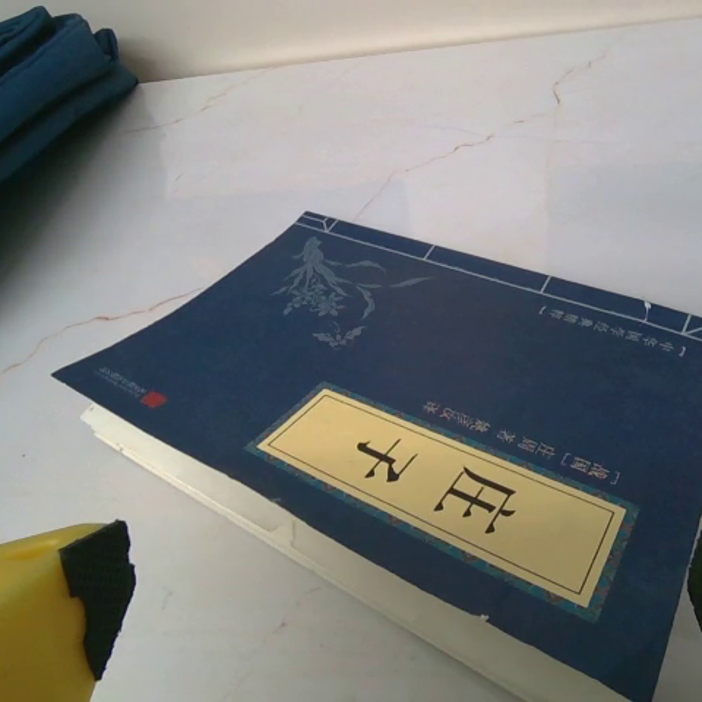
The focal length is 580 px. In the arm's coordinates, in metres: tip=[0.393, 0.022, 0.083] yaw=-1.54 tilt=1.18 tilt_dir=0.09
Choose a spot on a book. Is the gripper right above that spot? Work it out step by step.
Book: pixel (478, 439)
Going straight down, the gripper lands at: (447, 657)
Offset right in the picture ≈ 0.013 m
Offset up in the picture ≈ 0.053 m
Picture right, in the arm's axes = (cos(yaw), sin(yaw)) = (cos(-1.54), sin(-1.54)) = (0.031, -1.000)
Picture up, in the arm's axes = (-sin(yaw), cos(yaw)) = (1.000, 0.031)
Move = offset right × picture right + offset up × picture up = 0.013 × (0.031, -1.000) + 0.053 × (1.000, 0.031) = (0.053, -0.011) m
Goal = tip + move = (0.393, 0.022) + (0.053, -0.011) = (0.446, 0.011) m
Length of the move = √(0.053² + (-0.011)²) = 0.054 m
Lined up (within 0.02 m)? 0.054 ≥ 0.02, so no
